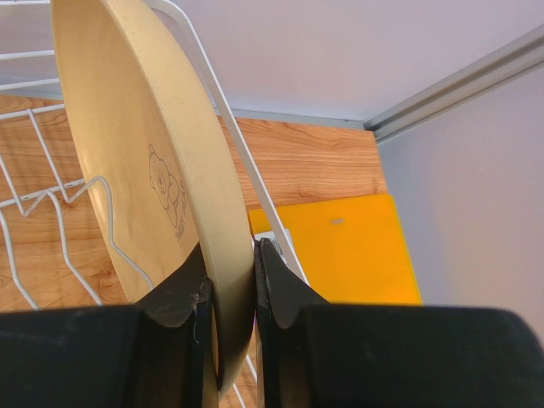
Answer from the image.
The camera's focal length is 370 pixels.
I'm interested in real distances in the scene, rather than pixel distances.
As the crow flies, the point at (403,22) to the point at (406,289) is 12.2 inches.
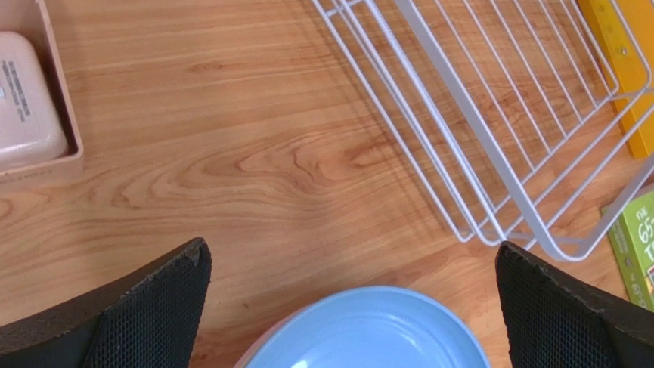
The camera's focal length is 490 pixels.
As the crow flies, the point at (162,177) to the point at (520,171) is 11.9 inches.
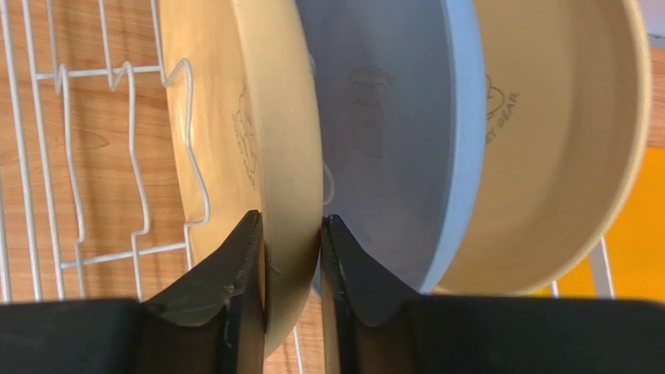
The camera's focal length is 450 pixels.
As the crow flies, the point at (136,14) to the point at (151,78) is 1.8 inches.
